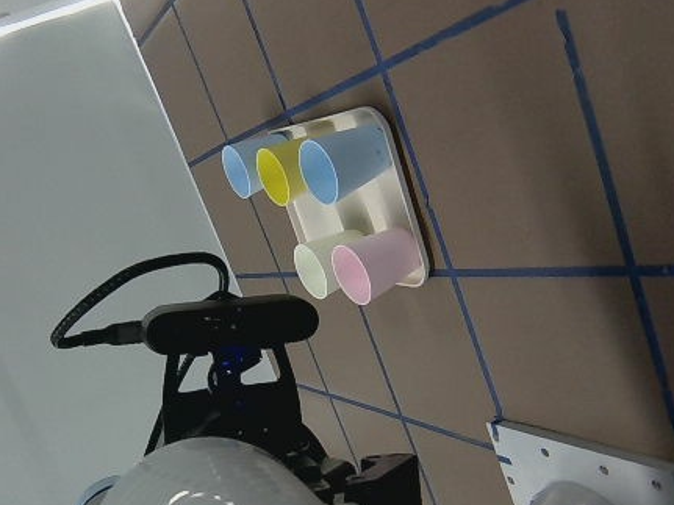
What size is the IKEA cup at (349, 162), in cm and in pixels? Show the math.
Physical span ≈ 9.8 cm
Edge pixels: (304, 176), (388, 152)
Span in the image = √((388 − 304)² + (176 − 152)²) = 87 px
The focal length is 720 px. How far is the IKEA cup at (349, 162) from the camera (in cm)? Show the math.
Depth = focal length × physical span / span in the image = 720 × 9.8 / 87 = 81.1 cm
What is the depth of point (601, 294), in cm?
63.7
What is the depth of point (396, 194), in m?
0.838
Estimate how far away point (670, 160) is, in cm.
52.1
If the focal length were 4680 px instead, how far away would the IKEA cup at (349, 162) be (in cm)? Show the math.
Depth = focal length × physical span / span in the image = 4680 × 9.8 / 87 = 527.2 cm
